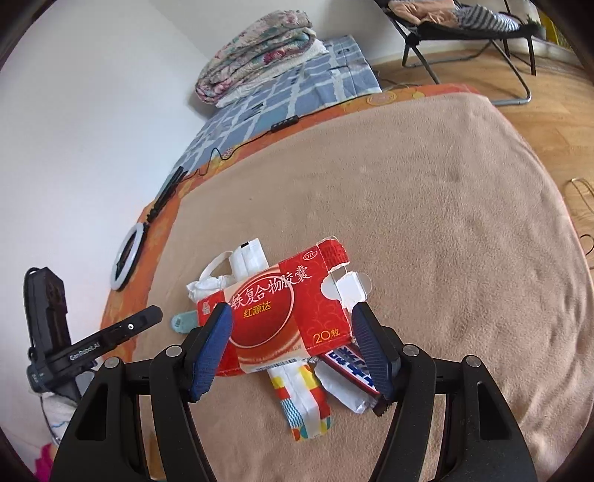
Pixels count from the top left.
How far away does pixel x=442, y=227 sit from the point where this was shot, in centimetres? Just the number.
17.6
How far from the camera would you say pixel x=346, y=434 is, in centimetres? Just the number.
13.1
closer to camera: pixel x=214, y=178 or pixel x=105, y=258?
pixel x=214, y=178
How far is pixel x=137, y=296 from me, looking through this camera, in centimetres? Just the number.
45.5
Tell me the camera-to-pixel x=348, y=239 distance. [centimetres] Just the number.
22.2
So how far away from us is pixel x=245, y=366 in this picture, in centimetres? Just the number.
16.4
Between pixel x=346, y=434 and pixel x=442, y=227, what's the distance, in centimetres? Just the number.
19.6
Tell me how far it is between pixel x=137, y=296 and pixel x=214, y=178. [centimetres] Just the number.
34.3
